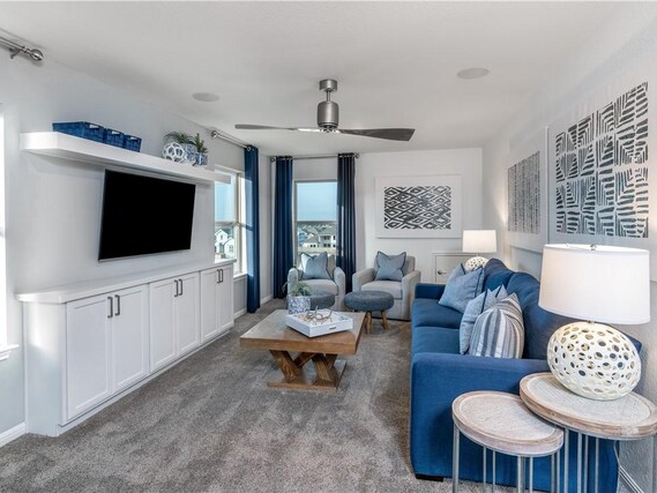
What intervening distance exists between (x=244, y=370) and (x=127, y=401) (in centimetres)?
92

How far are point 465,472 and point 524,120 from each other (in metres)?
3.09

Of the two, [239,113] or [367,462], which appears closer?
[367,462]

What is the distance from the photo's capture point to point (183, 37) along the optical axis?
2.36m

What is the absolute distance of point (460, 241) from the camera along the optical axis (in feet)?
19.9

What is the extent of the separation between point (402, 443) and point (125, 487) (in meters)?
1.47

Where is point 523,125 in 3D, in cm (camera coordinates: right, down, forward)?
(183, -114, 369)

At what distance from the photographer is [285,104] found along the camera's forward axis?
3.62 m

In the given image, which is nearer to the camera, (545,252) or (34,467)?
(545,252)

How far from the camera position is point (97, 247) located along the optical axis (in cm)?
304

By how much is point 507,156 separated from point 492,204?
1087mm

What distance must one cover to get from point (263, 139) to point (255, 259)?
1.67 metres

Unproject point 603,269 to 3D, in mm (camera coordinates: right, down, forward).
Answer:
(986, 83, 1412)

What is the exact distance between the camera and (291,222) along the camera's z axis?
638 centimetres

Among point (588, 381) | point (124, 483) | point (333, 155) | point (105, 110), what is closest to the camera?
point (588, 381)

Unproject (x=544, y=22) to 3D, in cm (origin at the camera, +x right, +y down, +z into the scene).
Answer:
(120, -125, 219)

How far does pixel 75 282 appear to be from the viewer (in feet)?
9.28

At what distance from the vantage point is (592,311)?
1.43 metres

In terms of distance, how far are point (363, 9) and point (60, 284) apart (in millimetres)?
2622

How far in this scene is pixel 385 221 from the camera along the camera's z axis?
6.23 metres

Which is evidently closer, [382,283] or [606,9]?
[606,9]

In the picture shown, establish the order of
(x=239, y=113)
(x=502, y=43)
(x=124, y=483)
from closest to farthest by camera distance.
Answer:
(x=124, y=483) < (x=502, y=43) < (x=239, y=113)

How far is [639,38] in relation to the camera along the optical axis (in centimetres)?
183
